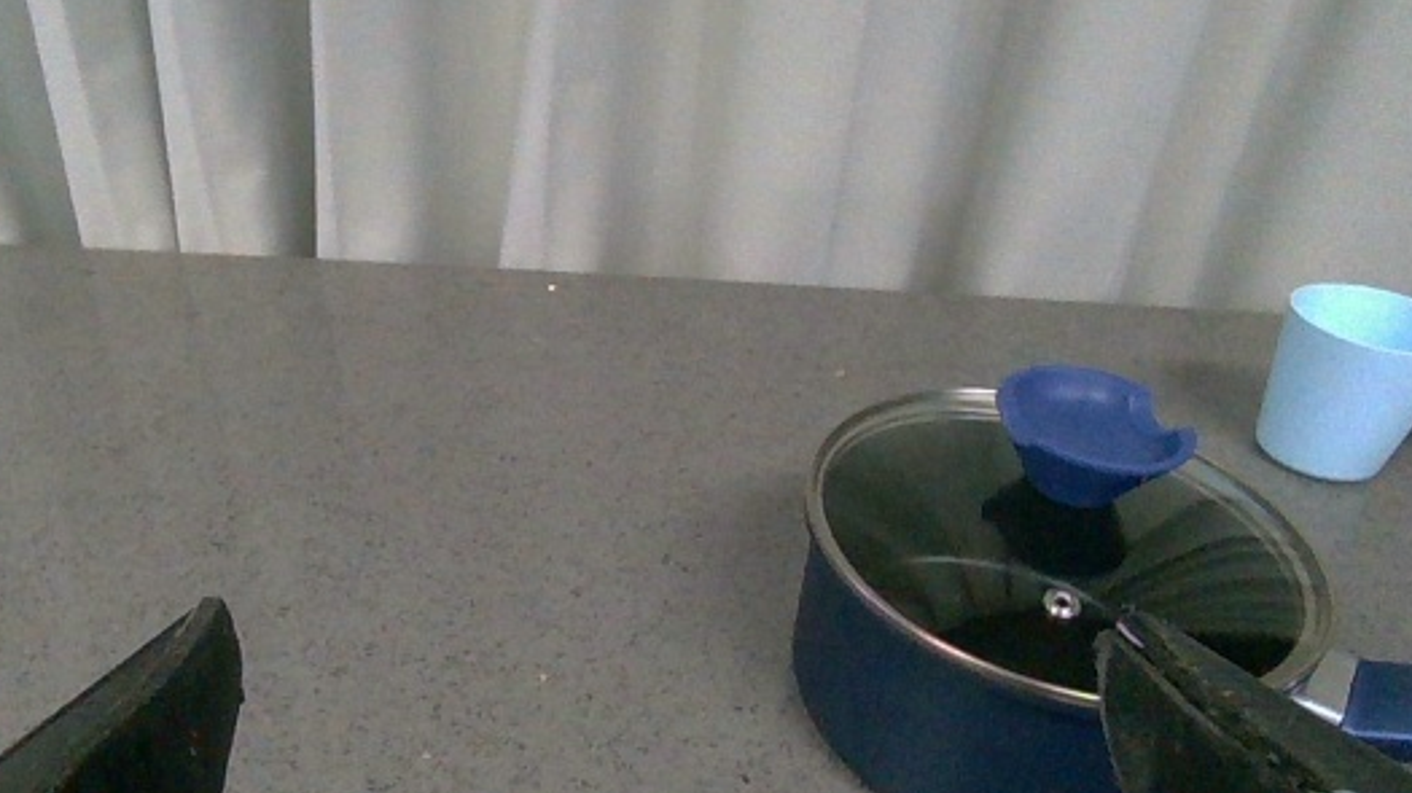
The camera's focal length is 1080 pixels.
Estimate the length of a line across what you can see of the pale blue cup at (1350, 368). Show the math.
True span ~ 10.5 cm
Endpoints: (1323, 480), (1371, 289)
Apparent span = sqrt((1371 - 1323)**2 + (480 - 289)**2) = 197 px
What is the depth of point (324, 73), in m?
0.664
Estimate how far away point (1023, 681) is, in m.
0.308
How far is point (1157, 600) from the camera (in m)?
0.352
